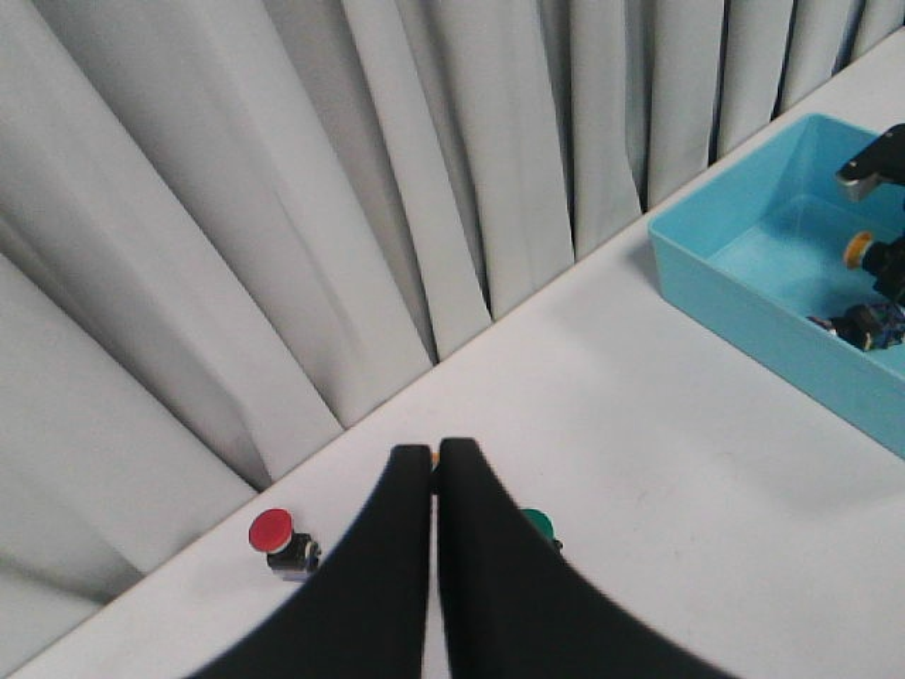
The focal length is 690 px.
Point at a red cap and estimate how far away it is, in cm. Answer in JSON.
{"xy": [272, 529], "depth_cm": 57.8}
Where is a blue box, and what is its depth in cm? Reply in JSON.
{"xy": [750, 248], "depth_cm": 74.8}
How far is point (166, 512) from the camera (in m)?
0.633
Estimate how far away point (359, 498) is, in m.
0.664
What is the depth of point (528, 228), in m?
0.710
